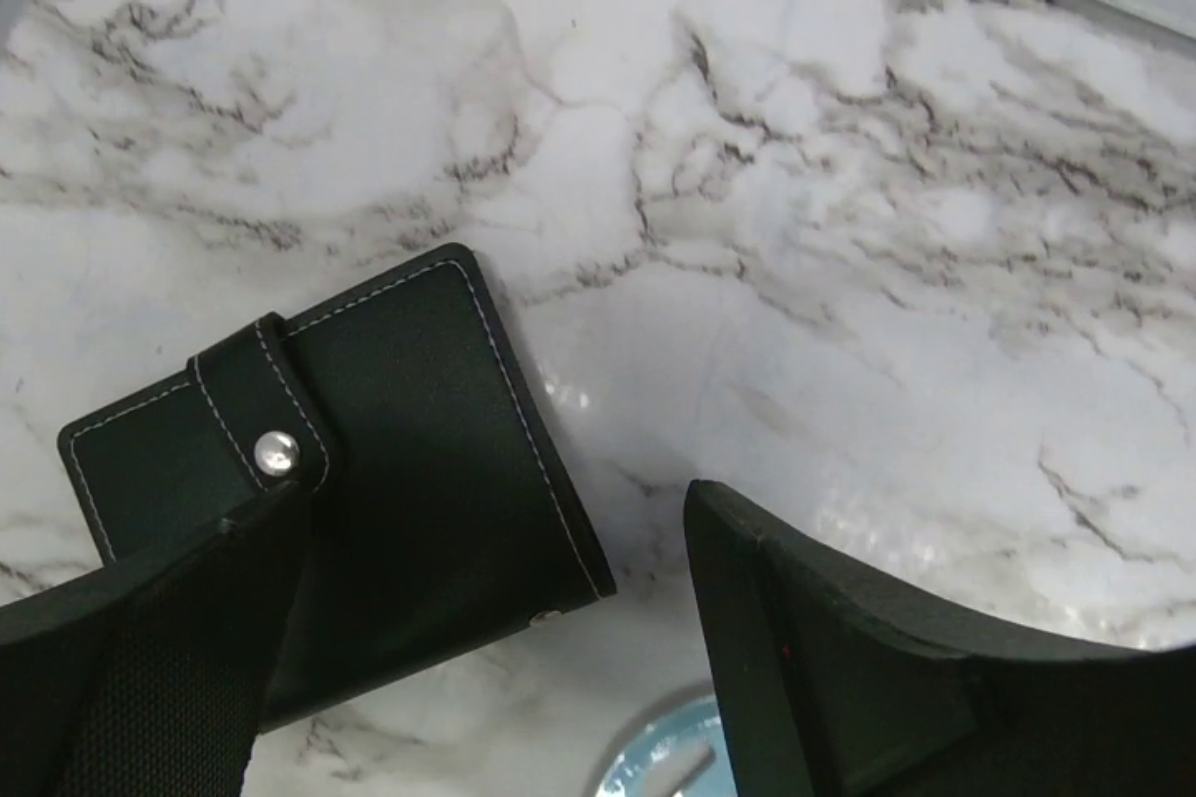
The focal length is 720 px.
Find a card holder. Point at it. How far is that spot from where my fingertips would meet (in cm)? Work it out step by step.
Where the fingertips would meet: pixel (496, 497), depth ≈ 14.9 cm
Card holder: pixel (454, 547), depth ≈ 15.3 cm
Forward = object depth - fingertip depth = 15.3 - 14.9 = 0.4 cm
Right of the fingertips ≈ -0.9 cm
Down from the fingertips ≈ 1.1 cm
Distance = √(forward² + right² + down²) = √(0.4² + (-0.9)² + 1.1²) = 1.5 cm
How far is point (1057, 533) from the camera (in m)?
0.14
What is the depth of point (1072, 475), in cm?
14.2
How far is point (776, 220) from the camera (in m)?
0.15
